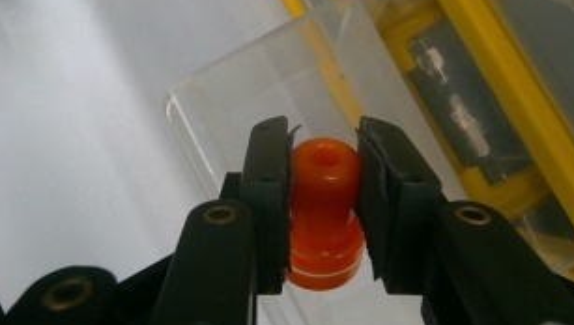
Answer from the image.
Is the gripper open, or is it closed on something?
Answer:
It is closed on an object.
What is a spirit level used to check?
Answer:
It checks whether a surface is level or upright.
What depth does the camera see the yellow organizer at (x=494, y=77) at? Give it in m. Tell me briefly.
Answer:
Estimated at 0.129 meters.
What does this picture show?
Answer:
A black gripper holds a shiny orange-red plastic object above a clear plastic container, with something yellow-framed beside it on a pale surface.
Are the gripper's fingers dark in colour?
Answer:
Yes, they are black.
